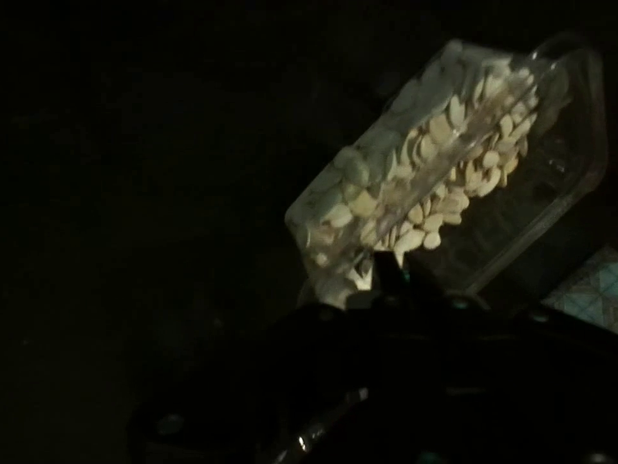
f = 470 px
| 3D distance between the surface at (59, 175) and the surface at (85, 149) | 1.5 cm |
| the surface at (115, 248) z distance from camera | 23.2 cm |
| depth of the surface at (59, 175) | 19.6 cm |
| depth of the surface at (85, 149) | 19.5 cm |
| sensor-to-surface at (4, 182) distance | 18.7 cm |
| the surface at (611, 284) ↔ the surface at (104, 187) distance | 57.1 cm |
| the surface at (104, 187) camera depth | 21.0 cm |
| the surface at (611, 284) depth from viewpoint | 55.5 cm |
